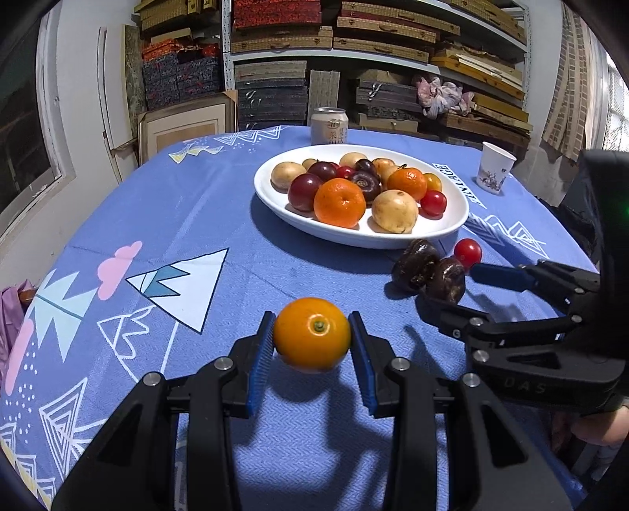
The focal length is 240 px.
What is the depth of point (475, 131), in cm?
100.6
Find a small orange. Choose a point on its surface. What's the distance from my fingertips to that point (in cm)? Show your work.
Where the fingertips would meet: pixel (310, 321), depth ≈ 13.1 cm
Small orange: pixel (311, 334), depth ≈ 9.5 cm
Forward = object depth - fingertip depth = 9.5 - 13.1 = -3.6 cm
Right of the fingertips ≈ 0.1 cm
Down from the fingertips ≈ -0.4 cm
Distance = √(forward² + right² + down²) = √((-3.6)² + 0.1² + (-0.4)²) = 3.6 cm
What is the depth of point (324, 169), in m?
0.259
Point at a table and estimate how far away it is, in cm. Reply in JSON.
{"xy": [196, 220], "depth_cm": 25.7}
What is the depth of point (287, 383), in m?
0.132
